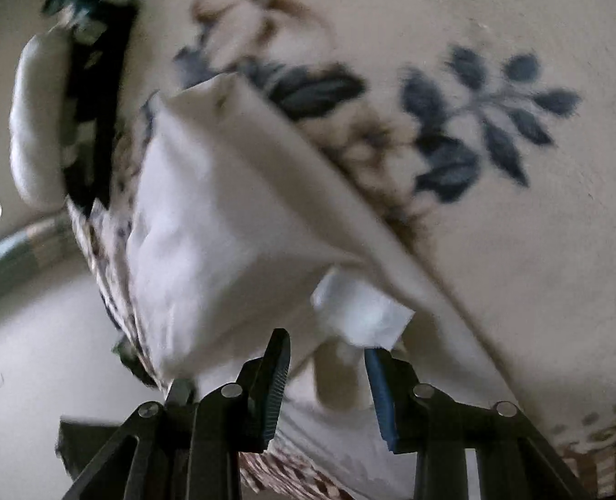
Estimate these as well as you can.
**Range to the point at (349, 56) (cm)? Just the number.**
10.3

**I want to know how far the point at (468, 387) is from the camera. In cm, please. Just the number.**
11.3

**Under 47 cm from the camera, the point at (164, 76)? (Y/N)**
Y

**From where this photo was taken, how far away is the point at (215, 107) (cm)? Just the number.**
14.4

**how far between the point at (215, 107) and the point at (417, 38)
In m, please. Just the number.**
0.114

